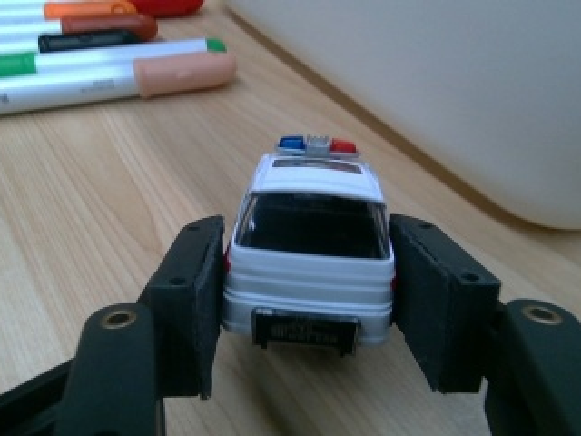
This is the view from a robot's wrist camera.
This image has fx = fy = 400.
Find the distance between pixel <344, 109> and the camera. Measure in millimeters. around 189 mm
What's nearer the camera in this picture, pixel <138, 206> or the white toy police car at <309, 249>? the white toy police car at <309, 249>
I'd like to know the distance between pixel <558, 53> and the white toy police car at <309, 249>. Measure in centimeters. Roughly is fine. around 8 cm
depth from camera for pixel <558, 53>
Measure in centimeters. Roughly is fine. around 10 cm
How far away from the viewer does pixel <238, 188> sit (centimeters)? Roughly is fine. around 16 cm
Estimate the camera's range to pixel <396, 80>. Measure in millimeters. around 151 mm
